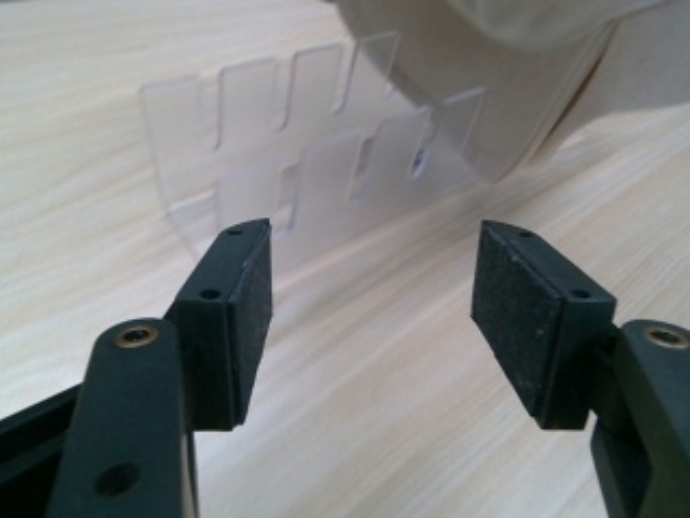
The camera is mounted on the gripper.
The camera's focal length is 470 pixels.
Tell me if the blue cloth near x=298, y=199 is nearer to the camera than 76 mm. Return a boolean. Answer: Can't see any blue cloth.
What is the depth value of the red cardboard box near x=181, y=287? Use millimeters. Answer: Red cardboard box not found.
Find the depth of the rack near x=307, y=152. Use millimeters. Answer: 174 mm.
